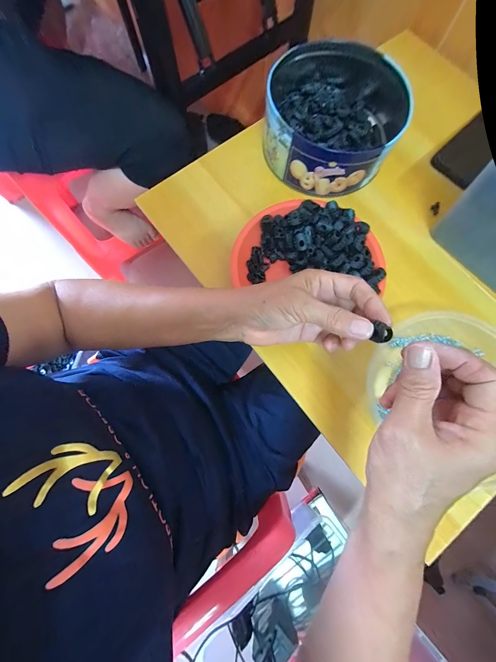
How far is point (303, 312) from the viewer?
0.21 meters

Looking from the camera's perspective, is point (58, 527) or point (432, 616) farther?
point (432, 616)

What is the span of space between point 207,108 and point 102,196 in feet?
2.08

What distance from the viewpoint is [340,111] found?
0.36m

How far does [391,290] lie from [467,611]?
111.0cm

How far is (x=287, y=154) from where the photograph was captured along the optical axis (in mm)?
341

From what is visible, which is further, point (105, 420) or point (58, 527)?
point (105, 420)

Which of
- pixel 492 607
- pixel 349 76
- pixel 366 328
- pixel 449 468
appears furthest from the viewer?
pixel 492 607

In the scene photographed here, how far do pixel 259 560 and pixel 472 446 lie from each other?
0.30 metres

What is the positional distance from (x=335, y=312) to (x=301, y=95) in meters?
0.38

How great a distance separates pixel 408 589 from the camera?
16.4 centimetres

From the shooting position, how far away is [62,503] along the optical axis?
17.3 cm

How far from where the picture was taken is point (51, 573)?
155mm

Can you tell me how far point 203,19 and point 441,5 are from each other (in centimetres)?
39.9

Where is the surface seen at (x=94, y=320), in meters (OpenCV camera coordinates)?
(-0.166, -0.012, 0.268)

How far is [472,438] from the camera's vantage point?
0.15 metres

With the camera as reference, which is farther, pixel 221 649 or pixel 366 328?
pixel 221 649

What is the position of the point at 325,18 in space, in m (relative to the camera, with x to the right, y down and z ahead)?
(0.169, -0.688, 0.547)

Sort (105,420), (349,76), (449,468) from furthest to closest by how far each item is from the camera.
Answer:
(349,76) → (105,420) → (449,468)

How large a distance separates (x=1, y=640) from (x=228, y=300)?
24.9 centimetres

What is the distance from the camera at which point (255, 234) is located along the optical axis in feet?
1.11

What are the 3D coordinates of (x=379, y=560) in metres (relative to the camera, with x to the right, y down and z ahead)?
(0.088, 0.153, 0.169)

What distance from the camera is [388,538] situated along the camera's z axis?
166mm
